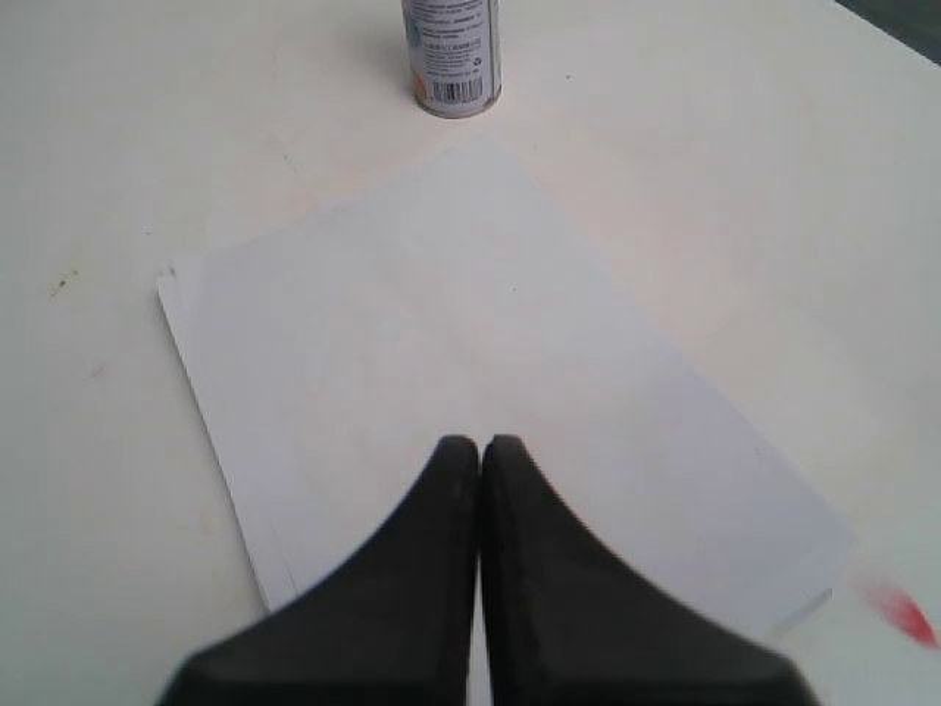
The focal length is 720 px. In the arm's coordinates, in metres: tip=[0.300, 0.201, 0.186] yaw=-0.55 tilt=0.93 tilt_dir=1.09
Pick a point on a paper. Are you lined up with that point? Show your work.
Paper: at (438, 305)
Spot straight below the gripper: (505, 680)
Gap right in the picture ≈ -0.032 m
Gap up in the picture ≈ 0.181 m
Picture right, in the arm's axes = (cos(yaw), sin(yaw)) = (cos(-0.55), sin(-0.55)) = (0.853, -0.523)
Picture up, in the arm's axes = (-sin(yaw), cos(yaw)) = (0.523, 0.853)
Move = gap right × picture right + gap up × picture up = -0.032 × (0.853, -0.523) + 0.181 × (0.523, 0.853) = (0.067, 0.171) m
New position = tip + move = (0.300, 0.201) + (0.067, 0.171) = (0.367, 0.372) m
Distance to move = √(0.067² + 0.171²) = 0.184 m
Lined up (within 0.02 m)? 0.184 ≥ 0.02, so no
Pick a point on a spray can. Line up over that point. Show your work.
Spray can: at (452, 36)
Spot straight below the gripper: (505, 680)
Gap right in the picture ≈ -0.023 m
Gap up in the picture ≈ 0.336 m
Picture right, in the arm's axes = (cos(yaw), sin(yaw)) = (cos(-0.55), sin(-0.55)) = (0.853, -0.523)
Picture up, in the arm's axes = (-sin(yaw), cos(yaw)) = (0.523, 0.853)
Move = gap right × picture right + gap up × picture up = -0.023 × (0.853, -0.523) + 0.336 × (0.523, 0.853) = (0.156, 0.299) m
New position = tip + move = (0.300, 0.201) + (0.156, 0.299) = (0.456, 0.500) m
Distance to move = √(0.156² + 0.299²) = 0.337 m
Lined up before the move (within 0.02 m)? 0.337 ≥ 0.02, so no
